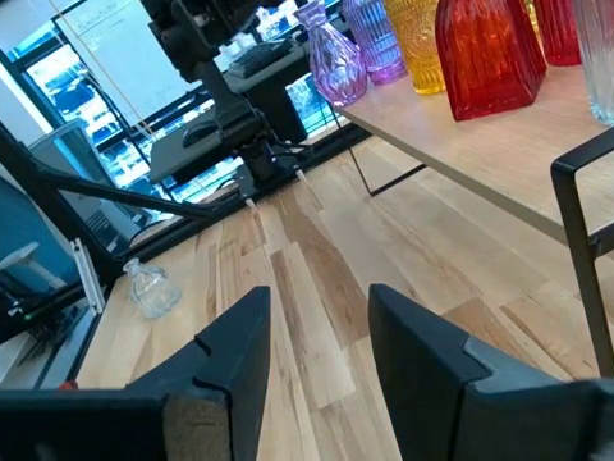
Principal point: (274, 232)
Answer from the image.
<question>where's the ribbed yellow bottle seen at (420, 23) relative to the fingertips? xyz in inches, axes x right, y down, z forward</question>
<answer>(4.0, -7.4, 8.8)</answer>
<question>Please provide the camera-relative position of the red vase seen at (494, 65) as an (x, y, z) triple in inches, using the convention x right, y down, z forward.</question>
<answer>(5.4, -4.2, 10.4)</answer>
